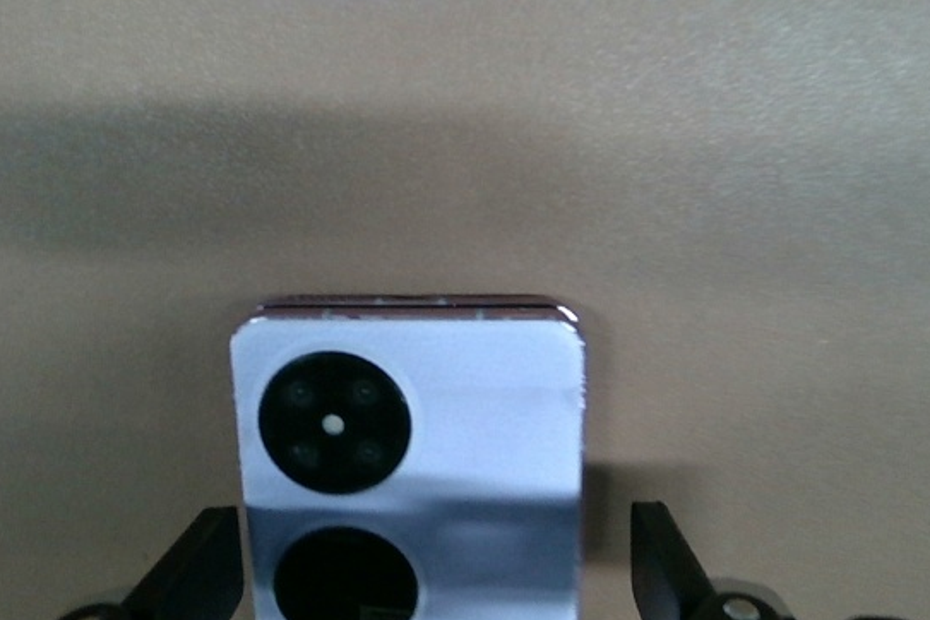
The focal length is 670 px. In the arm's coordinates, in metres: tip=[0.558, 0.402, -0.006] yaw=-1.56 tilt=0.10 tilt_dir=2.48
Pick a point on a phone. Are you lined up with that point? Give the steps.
Phone: at (411, 487)
Spot straight below the gripper: (436, 516)
Offset right in the image ≈ -0.002 m
Offset up in the image ≈ 0.022 m
Image right, in the arm's axes = (cos(yaw), sin(yaw)) = (cos(-1.56), sin(-1.56)) = (0.011, -1.000)
Image up, in the arm's axes = (-sin(yaw), cos(yaw)) = (1.000, 0.011)
Move = offset right · image right + offset up · image up = -0.002 · (0.011, -1.000) + 0.022 · (1.000, 0.011) = (0.022, 0.002) m
New position = tip + move = (0.558, 0.402) + (0.022, 0.002) = (0.580, 0.404) m
Distance to move = √(0.022² + 0.002²) = 0.022 m
Lined up (within 0.02 m)? 0.022 ≥ 0.02, so no
